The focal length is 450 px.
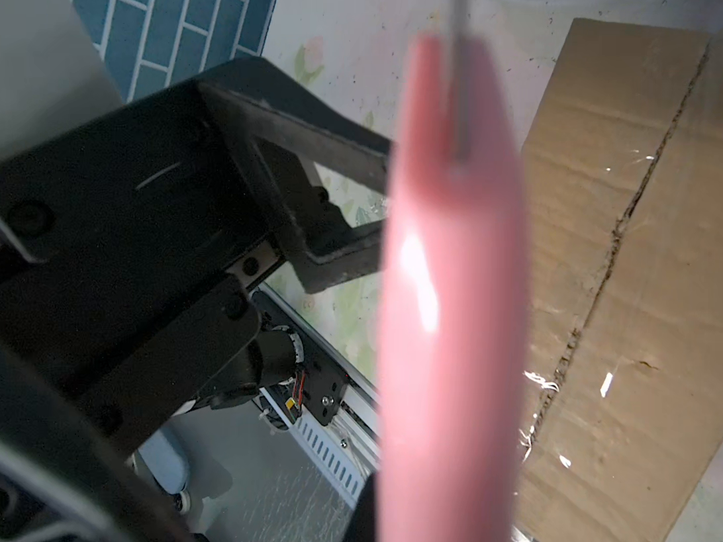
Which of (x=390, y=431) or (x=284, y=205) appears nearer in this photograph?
(x=390, y=431)

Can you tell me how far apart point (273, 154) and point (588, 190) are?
15.1cm

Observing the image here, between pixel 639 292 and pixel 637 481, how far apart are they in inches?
3.09

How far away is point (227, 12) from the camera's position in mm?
664

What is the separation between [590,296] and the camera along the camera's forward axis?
20.0 centimetres

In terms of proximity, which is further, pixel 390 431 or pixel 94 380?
pixel 94 380

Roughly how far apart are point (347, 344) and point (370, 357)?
39 millimetres

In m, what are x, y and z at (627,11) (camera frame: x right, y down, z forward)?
(0.218, -0.199, 0.329)

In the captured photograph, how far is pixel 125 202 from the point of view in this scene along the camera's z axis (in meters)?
0.117

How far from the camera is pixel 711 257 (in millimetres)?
167

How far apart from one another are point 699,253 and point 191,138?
19.3cm

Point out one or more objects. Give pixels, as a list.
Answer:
- pink plastic utility knife (449, 305)

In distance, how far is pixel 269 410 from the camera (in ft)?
2.129

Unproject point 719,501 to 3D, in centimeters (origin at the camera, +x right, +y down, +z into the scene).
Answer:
(25.8, 15.5, 30.1)

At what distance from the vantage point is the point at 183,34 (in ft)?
2.104

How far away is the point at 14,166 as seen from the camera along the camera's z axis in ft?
0.335

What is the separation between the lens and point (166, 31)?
24.76 inches
